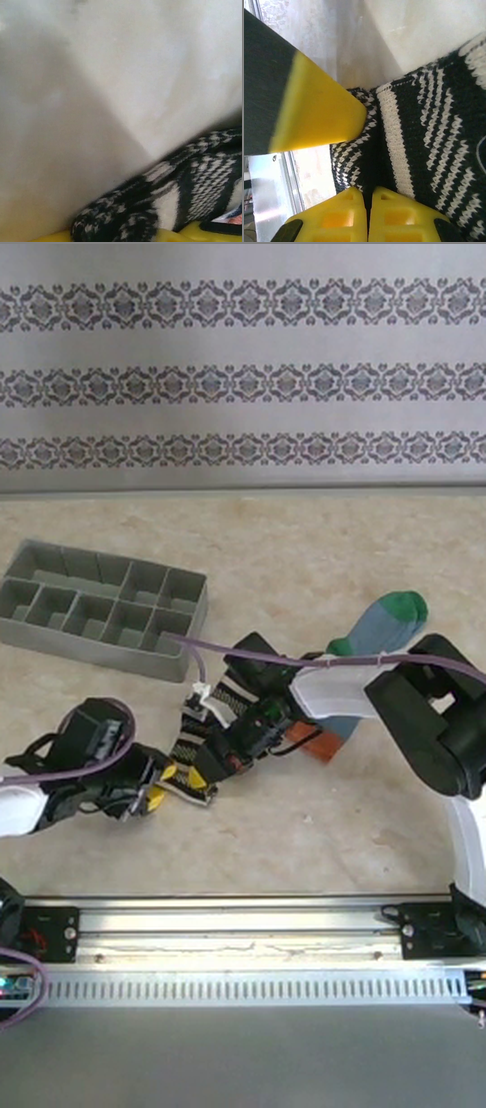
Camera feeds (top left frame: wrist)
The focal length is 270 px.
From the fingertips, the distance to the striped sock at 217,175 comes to 0.05 m.
